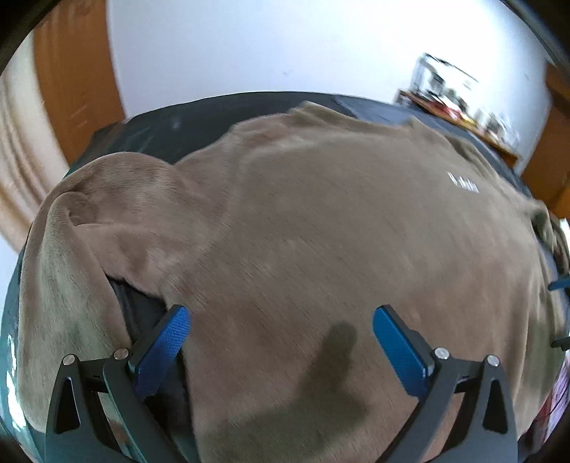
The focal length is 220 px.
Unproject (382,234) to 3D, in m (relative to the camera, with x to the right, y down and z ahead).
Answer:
(0.081, -0.005, 0.165)

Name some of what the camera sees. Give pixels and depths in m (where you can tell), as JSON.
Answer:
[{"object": "white wall", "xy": [267, 46]}, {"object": "brown fleece sweatshirt", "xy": [320, 230], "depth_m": 0.162}, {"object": "dark bedcover", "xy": [214, 113], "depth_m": 0.347}]

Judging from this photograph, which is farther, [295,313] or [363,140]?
[363,140]

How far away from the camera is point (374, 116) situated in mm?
383

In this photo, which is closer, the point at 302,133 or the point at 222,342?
the point at 222,342

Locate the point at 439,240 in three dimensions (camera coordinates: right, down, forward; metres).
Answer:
(0.146, 0.000, 0.165)

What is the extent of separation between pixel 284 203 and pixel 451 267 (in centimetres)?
15.9

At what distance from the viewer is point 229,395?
0.315ft

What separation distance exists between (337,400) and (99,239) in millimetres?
197

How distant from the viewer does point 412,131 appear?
1.009 feet

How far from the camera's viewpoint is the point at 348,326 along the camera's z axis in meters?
0.122

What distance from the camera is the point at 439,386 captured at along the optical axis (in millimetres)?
44

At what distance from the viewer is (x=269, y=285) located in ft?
0.445

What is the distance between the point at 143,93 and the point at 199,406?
6.105ft

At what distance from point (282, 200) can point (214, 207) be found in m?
0.056

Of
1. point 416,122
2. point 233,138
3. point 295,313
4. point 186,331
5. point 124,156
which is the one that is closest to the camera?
point 186,331

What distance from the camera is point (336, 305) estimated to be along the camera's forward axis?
0.130m

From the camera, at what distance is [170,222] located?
151mm
